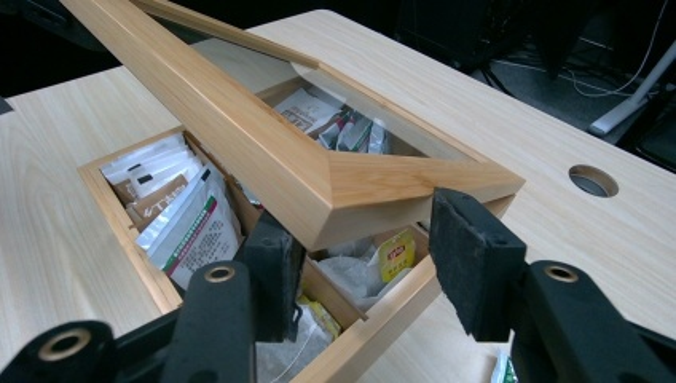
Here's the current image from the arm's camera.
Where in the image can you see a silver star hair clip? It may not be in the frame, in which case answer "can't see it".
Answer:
can't see it
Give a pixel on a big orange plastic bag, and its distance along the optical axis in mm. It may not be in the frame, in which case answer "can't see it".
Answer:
can't see it
Find any box wall. Give the pixel, then the depth in mm. It may not be in the frame, in which case answer "can't see it".
Answer:
(120, 219), 223 millimeters
